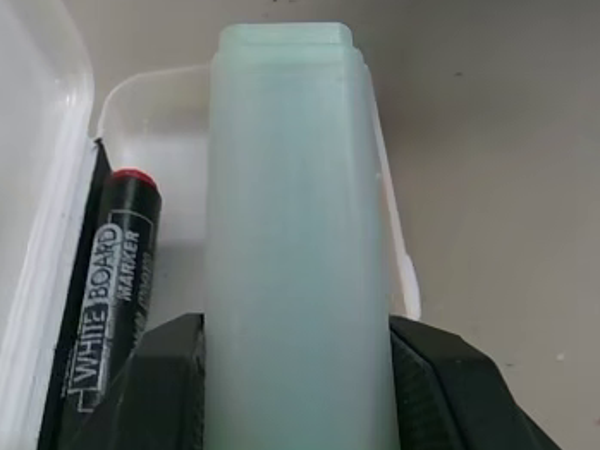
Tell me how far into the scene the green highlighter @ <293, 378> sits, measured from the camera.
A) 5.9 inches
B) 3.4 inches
B
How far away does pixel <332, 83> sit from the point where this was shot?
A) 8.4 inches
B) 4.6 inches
B
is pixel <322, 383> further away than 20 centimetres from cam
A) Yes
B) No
B
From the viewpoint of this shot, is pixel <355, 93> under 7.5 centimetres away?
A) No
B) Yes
A
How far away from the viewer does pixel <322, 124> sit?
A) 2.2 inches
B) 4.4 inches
B
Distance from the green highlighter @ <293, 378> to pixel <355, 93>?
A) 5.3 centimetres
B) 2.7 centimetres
A
